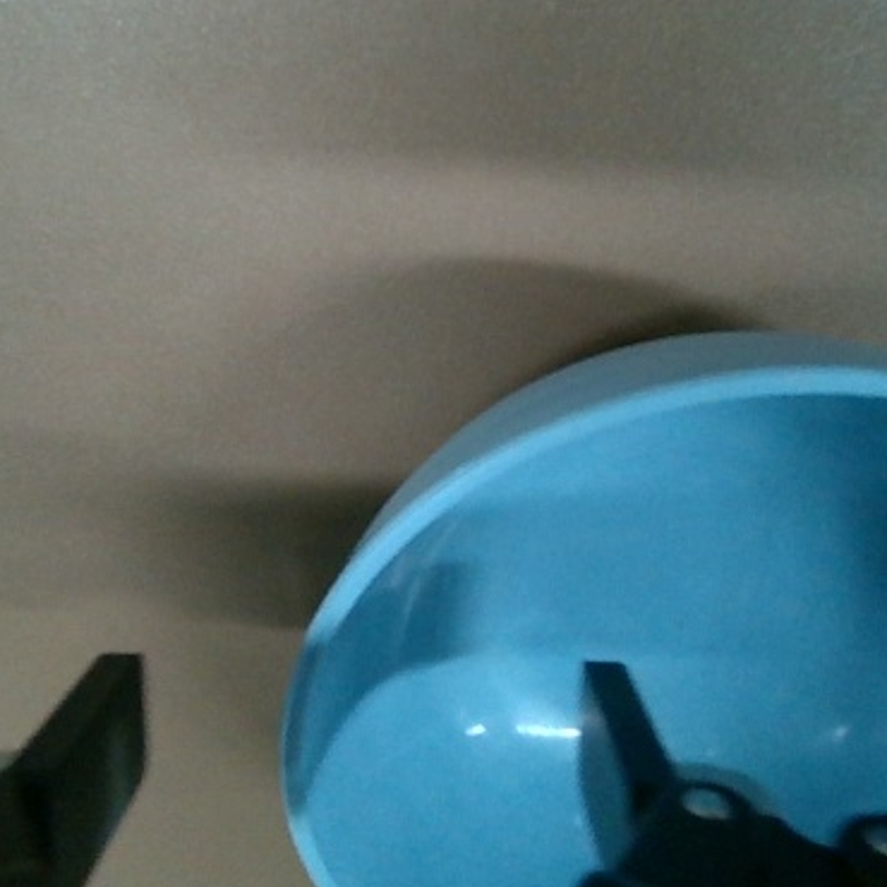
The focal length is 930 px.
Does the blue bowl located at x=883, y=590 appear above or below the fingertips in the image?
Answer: In the image, the blue bowl located at x=883, y=590 is above the fingertips.
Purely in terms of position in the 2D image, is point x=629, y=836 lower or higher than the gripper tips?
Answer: In the 2D image, point x=629, y=836 appears lower than the gripper tips.
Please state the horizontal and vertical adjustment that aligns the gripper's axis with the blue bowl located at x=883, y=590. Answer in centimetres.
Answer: It's 9.7 cm right and 2.1 cm up in the gripper's frame.
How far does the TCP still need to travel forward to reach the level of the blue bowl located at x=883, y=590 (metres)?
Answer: About 0.010 m.
